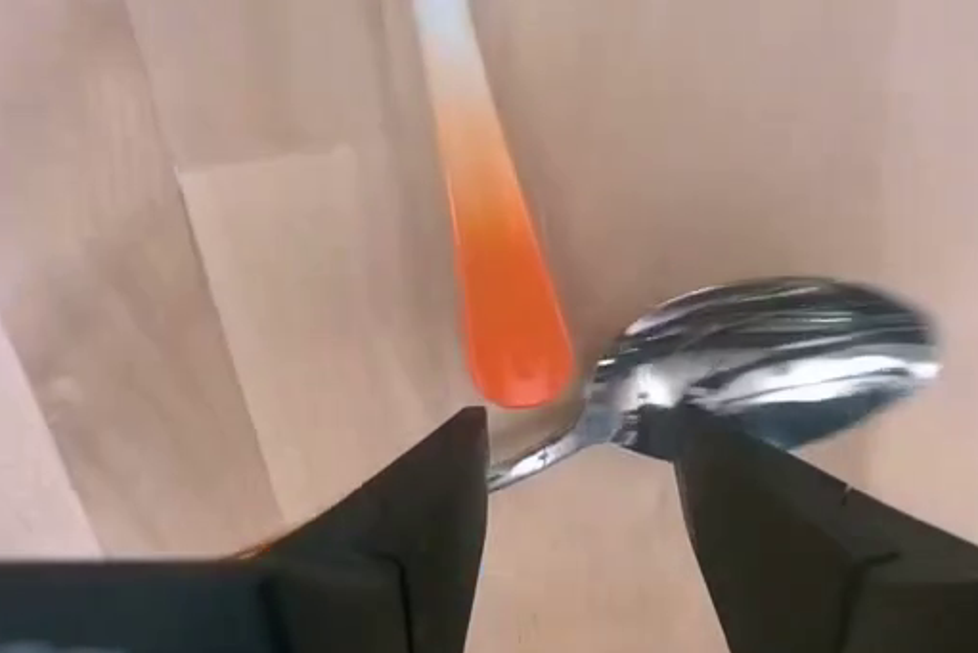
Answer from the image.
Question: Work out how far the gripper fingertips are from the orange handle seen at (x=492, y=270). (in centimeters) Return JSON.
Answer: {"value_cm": 4.0}

